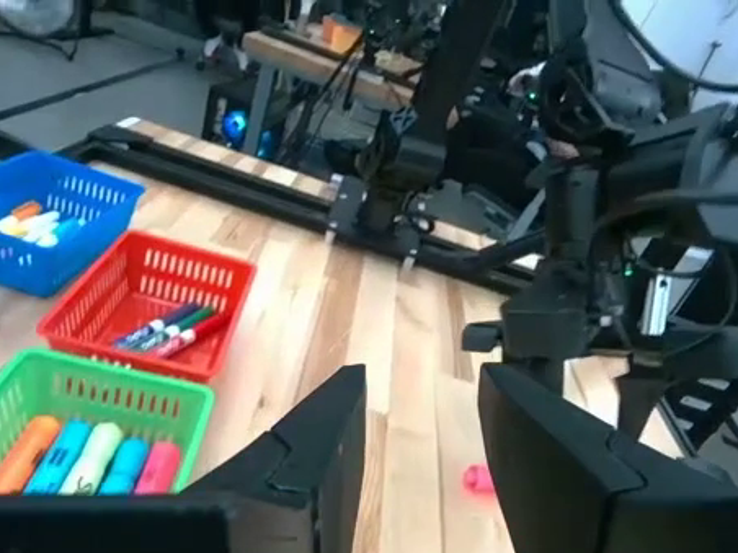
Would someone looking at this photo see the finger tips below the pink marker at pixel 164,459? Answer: No.
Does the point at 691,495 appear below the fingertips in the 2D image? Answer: Yes.
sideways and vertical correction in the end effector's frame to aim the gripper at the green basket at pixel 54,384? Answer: 8.0 inches left; 3.9 inches down.
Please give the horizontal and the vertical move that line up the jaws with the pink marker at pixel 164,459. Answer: 5.5 inches left; 5.7 inches down.
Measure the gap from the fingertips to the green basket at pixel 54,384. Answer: Around 11.4 inches.
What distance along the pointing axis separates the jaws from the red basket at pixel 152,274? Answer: Around 13.4 inches.
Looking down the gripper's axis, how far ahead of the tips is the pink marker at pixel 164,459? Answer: Around 6.7 inches.
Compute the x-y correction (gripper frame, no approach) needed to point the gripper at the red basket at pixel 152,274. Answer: 8.2 inches left; 3.2 inches down.
